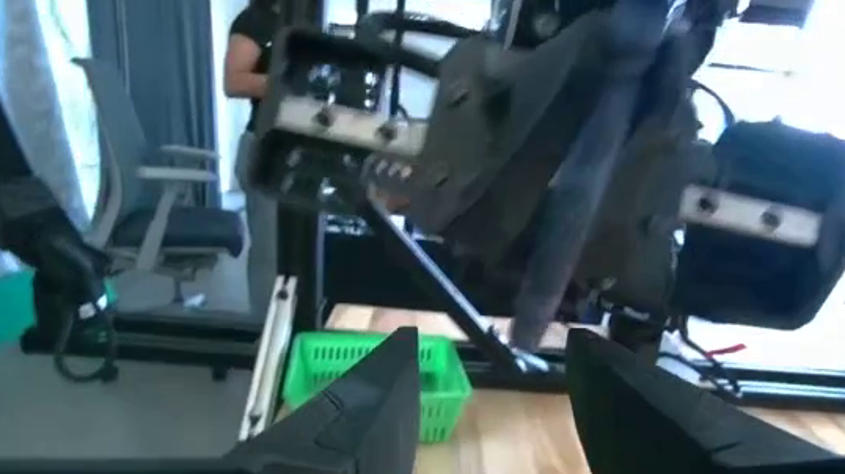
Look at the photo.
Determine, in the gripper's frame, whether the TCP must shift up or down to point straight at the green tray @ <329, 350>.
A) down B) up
A) down
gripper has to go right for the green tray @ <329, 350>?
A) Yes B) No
B) No
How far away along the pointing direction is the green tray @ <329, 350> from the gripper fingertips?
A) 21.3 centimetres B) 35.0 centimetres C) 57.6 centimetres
B) 35.0 centimetres
